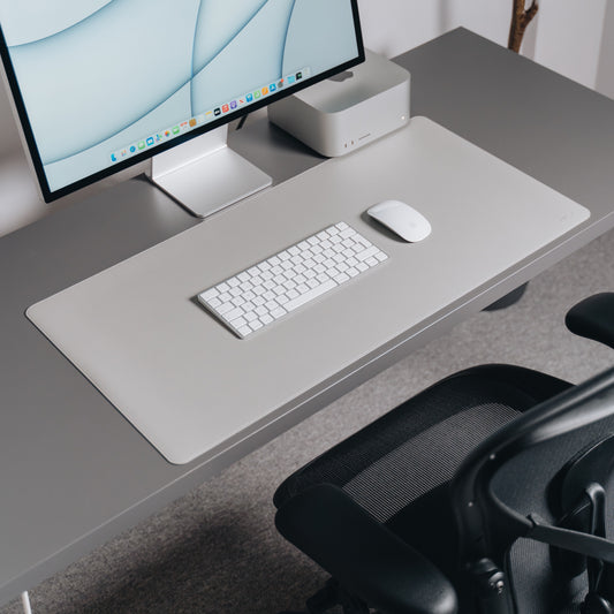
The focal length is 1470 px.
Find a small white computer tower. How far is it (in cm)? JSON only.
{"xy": [348, 107], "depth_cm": 247.9}
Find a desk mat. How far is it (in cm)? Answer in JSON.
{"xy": [321, 334], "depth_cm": 218.0}
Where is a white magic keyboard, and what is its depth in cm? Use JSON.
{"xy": [290, 278], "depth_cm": 226.0}
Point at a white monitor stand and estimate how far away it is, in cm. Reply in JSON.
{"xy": [206, 174], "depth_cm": 245.9}
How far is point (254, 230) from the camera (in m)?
2.370
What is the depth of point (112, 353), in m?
2.173
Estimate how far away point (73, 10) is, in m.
2.145
